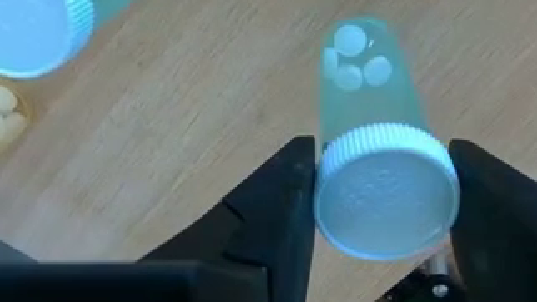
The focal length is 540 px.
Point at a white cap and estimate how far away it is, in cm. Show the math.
Pixel: (387, 191)
Endpoints: (386, 124), (386, 259)
Size in the image = 259 − 124 = 135 px
Real size ≈ 2.4 cm
Depth = focal length × real size / size in the image = 540 × 2.4 / 135 = 9.6 cm
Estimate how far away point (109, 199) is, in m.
0.184
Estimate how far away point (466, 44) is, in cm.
15.2
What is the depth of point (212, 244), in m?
0.063
